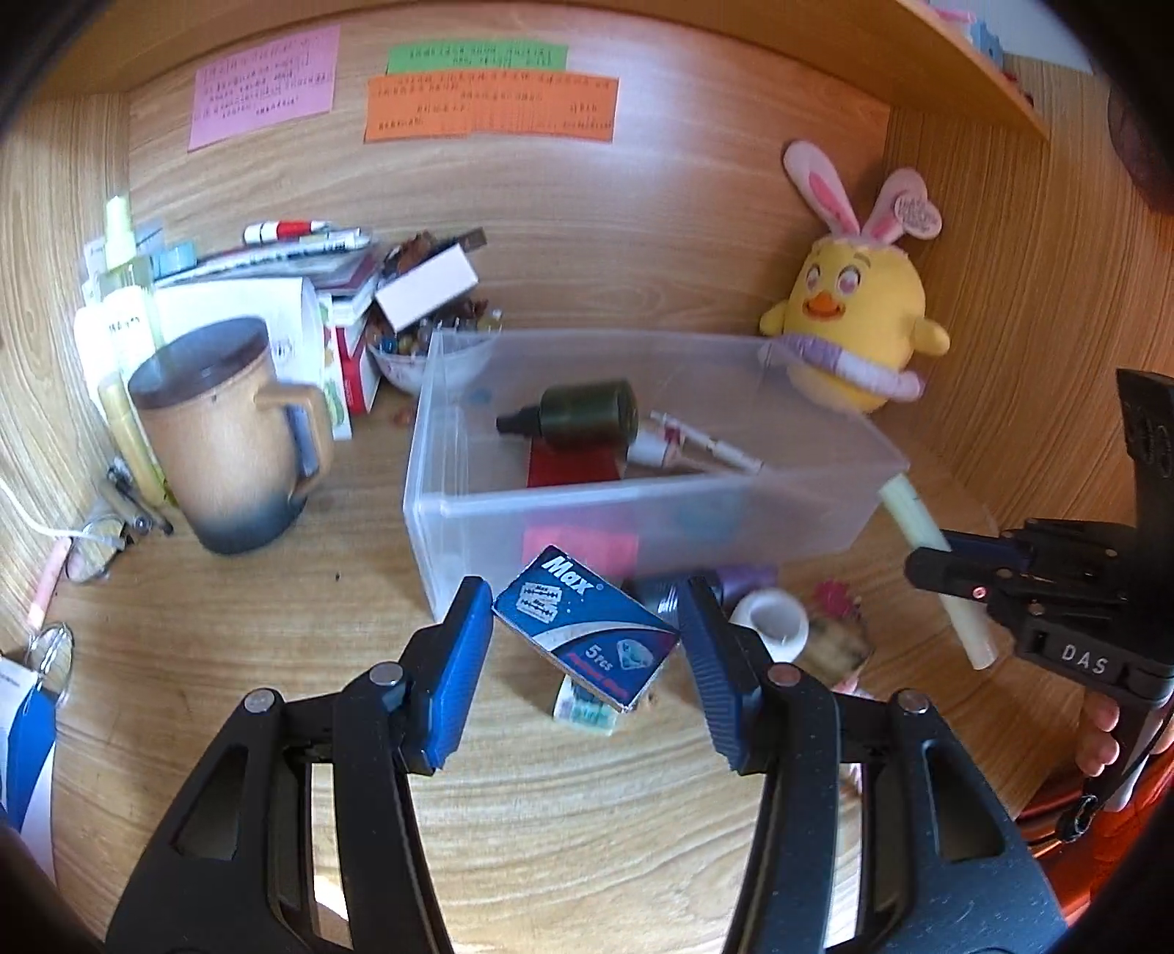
**Question:** Starting at the brown cup in the picture, which horizontal direction leads away from the dark green bottle seen at (572, 415), right or left?
**Answer:** left

**Question:** If the photo is rotated 180 degrees, on which side of the dark green bottle seen at (572, 415) does the brown cup appear, right or left?
**Answer:** right

**Question:** If the true camera distance of the brown cup were mistakenly recorded as the distance of the dark green bottle seen at (572, 415), would the recorded value for the dark green bottle seen at (572, 415) be too high or too low?
**Answer:** too low

**Question:** If this were one lens of a stereo pair, which would show the larger disparity between left and right images: the dark green bottle seen at (572, 415) or the brown cup?
**Answer:** the brown cup

